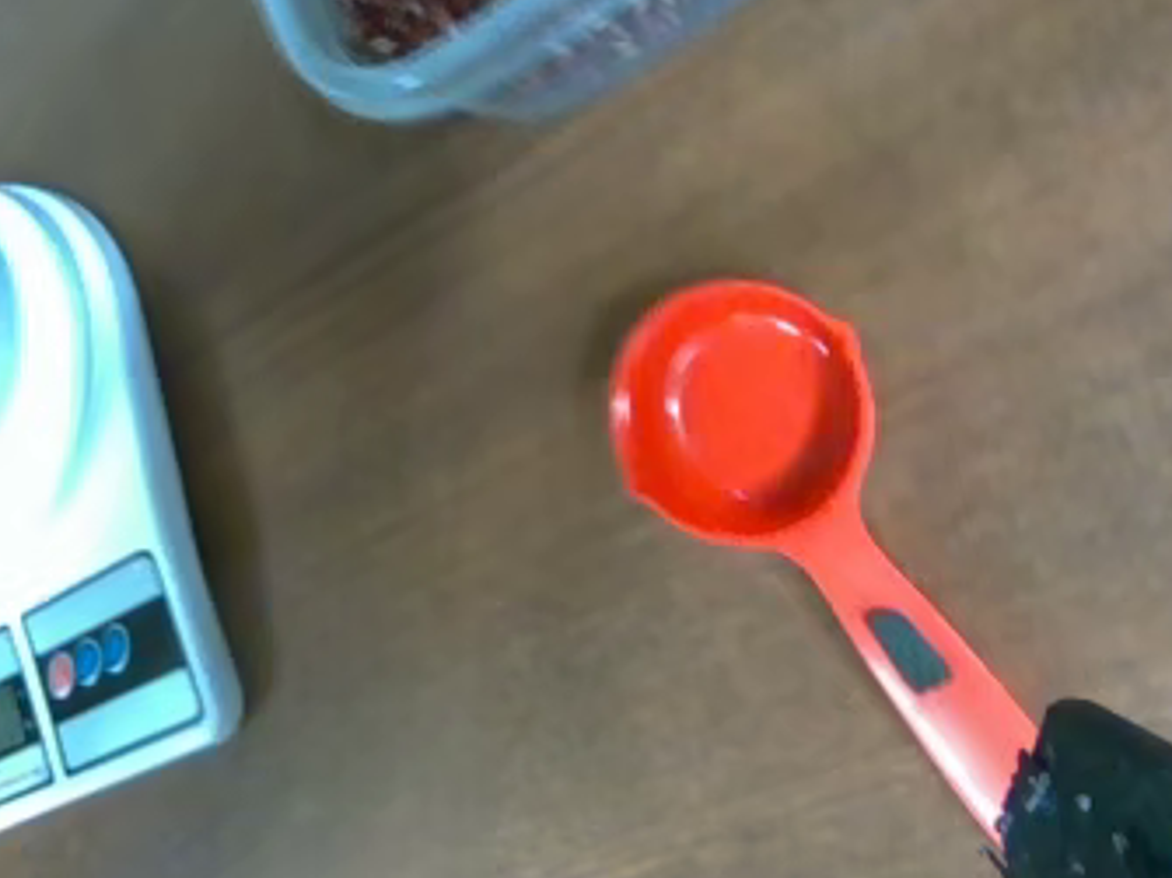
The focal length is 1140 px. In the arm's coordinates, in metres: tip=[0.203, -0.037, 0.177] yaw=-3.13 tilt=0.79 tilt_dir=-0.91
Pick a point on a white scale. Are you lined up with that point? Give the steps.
White scale: pixel (57, 655)
Where the gripper would land, going straight down: (929, 619)
Error right in the image ≈ -0.271 m
Error up in the image ≈ -0.023 m
Image right, in the arm's axes = (cos(yaw), sin(yaw)) = (cos(-3.13), sin(-3.13)) = (-1.000, -0.012)
Image up, in the arm's axes = (-sin(yaw), cos(yaw)) = (0.012, -1.000)
Move = error right × image right + error up × image up = -0.271 × (-1.000, -0.012) + (-0.023) × (0.012, -1.000) = (0.271, 0.026) m
New position = tip + move = (0.203, -0.037) + (0.271, 0.026) = (0.474, -0.011) m
Distance to move = √(0.271² + 0.026²) = 0.272 m
Lined up (within 0.02 m)? 0.272 ≥ 0.02, so no
